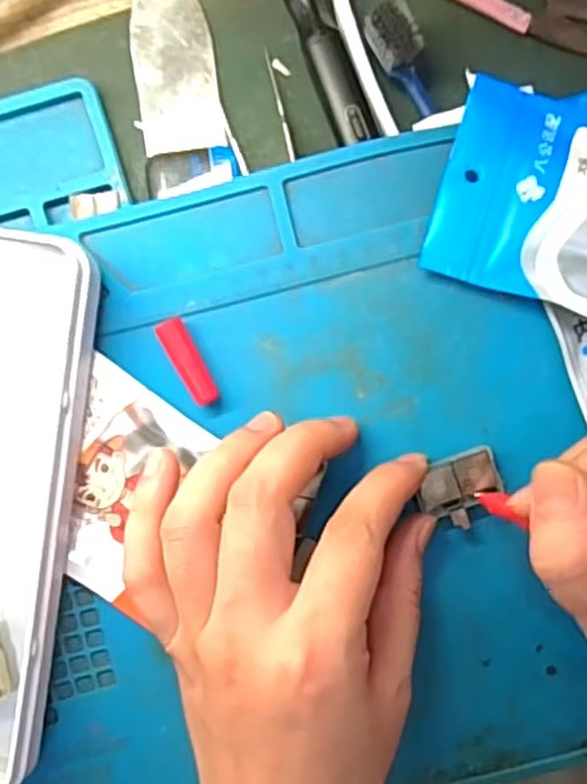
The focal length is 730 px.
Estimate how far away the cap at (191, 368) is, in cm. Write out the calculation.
Edge pixels: (164, 320), (213, 407)
Real size ≈ 3.7 cm
Size in the image = √((213 - 164)² + (407 - 320)²) = 100 px
Depth = focal length · real size / size in the image = 730 · 3.7 / 100 = 27.0 cm
